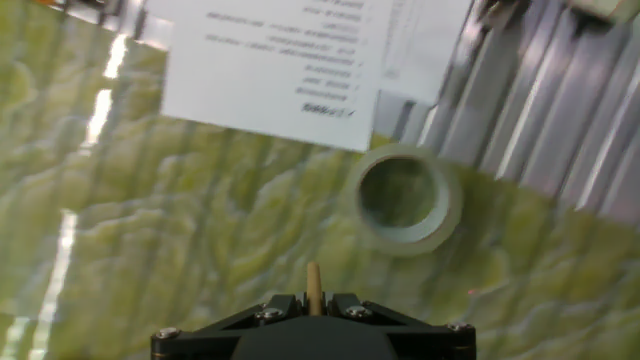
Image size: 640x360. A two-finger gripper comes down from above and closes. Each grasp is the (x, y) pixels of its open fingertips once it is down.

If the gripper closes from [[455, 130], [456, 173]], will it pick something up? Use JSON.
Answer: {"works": false, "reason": "finger_hits_object"}

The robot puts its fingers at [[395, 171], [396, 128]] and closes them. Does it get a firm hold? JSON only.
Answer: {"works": true}

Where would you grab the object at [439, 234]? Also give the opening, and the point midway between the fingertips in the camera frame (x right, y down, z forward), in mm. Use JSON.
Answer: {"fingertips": [[425, 185], [462, 169]], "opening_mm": 35, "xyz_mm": [110, 2, 409]}

